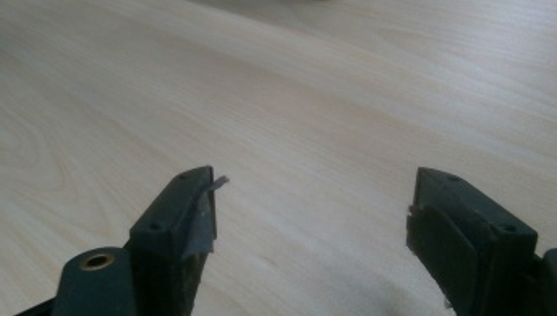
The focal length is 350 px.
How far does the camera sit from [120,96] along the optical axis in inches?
9.11

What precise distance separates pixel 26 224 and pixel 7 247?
0.013m

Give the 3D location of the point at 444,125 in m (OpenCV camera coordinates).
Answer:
(0.082, -0.016, 0.173)

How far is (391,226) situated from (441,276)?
0.216 feet

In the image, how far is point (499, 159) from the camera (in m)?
0.157

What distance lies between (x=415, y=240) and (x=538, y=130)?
4.49 inches

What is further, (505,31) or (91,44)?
(91,44)

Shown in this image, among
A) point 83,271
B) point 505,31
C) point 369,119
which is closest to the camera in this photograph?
point 83,271

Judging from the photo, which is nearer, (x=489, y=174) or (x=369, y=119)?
(x=489, y=174)

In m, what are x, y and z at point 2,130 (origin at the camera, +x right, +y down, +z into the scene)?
(-0.181, -0.018, 0.231)

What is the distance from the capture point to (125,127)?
0.212 meters

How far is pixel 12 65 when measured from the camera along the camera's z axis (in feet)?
0.918

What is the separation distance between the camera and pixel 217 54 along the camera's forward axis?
0.791 ft

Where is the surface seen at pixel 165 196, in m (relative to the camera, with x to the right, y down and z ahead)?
(-0.026, 0.009, 0.082)

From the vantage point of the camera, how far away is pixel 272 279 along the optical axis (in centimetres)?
14.2

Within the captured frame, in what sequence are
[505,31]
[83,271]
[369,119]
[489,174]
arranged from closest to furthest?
[83,271] → [489,174] → [369,119] → [505,31]

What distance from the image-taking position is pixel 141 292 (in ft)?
0.228

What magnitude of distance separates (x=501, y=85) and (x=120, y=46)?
256mm

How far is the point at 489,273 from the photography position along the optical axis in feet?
0.214

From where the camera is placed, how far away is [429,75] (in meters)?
0.195

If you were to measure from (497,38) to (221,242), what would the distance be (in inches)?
7.61

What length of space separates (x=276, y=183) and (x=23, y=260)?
4.98 inches

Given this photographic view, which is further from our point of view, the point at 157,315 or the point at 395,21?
the point at 395,21
